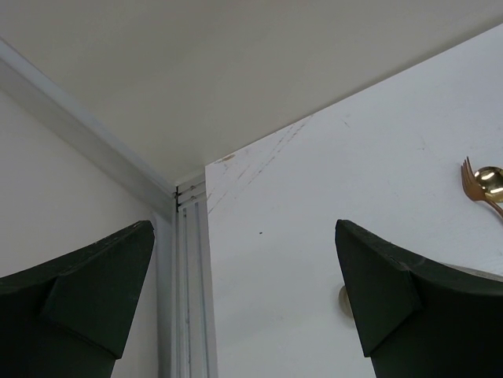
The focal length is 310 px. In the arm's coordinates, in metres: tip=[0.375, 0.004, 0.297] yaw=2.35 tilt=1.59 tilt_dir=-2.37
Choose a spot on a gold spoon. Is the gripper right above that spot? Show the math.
Gold spoon: pixel (488, 176)
Where the gripper would land: (359, 354)
Error right in the picture ≈ 0.198 m
Error up in the picture ≈ 0.168 m
Picture right, in the arm's axes = (cos(yaw), sin(yaw)) = (cos(2.35), sin(2.35)) = (-0.703, 0.711)
Picture up, in the arm's axes = (-sin(yaw), cos(yaw)) = (-0.711, -0.703)
Move = error right × picture right + error up × picture up = 0.198 × (-0.703, 0.711) + 0.168 × (-0.711, -0.703) = (-0.259, 0.023) m
New position = tip + move = (0.375, 0.004) + (-0.259, 0.023) = (0.116, 0.027) m
Length of the move = √((-0.259)² + 0.023²) = 0.260 m
Lined up (within 0.02 m)? 0.260 ≥ 0.02, so no
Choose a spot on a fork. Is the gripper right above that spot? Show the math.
Fork: pixel (472, 189)
Where the gripper would land: (359, 354)
Error right in the picture ≈ 0.180 m
Error up in the picture ≈ 0.164 m
Picture right, in the arm's axes = (cos(yaw), sin(yaw)) = (cos(2.35), sin(2.35)) = (-0.703, 0.711)
Picture up, in the arm's axes = (-sin(yaw), cos(yaw)) = (-0.711, -0.703)
Move = error right × picture right + error up × picture up = 0.180 × (-0.703, 0.711) + 0.164 × (-0.711, -0.703) = (-0.243, 0.013) m
New position = tip + move = (0.375, 0.004) + (-0.243, 0.013) = (0.132, 0.017) m
Length of the move = √((-0.243)² + 0.013²) = 0.243 m
Lined up (within 0.02 m)? 0.243 ≥ 0.02, so no
